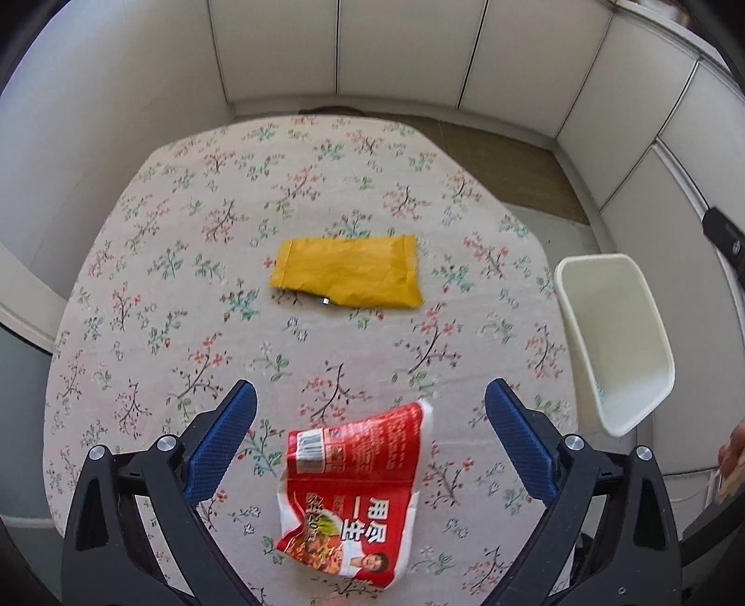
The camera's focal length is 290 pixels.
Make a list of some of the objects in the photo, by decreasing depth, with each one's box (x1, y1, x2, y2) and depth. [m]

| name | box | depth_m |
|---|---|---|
| yellow paper packet | [270, 235, 423, 308] | 0.254 |
| red plastic food package | [276, 401, 432, 588] | 0.149 |

